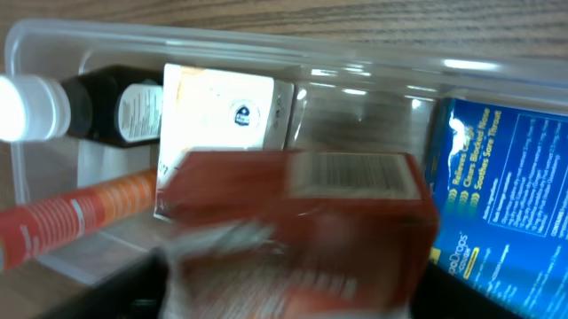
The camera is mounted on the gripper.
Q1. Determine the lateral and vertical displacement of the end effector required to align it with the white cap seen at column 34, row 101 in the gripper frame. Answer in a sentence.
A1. It's 0.110 meters to the left and 0.041 meters up in the gripper's frame.

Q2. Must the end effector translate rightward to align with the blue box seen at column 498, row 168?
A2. Yes.

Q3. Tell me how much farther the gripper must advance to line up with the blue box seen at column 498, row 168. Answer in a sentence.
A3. In the pointing direction, the distance still to close between the jaws and the blue box seen at column 498, row 168 is 0.050 meters.

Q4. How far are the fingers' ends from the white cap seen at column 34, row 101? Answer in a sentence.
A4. The gap from the gripper tips to the white cap seen at column 34, row 101 is around 0.129 meters.

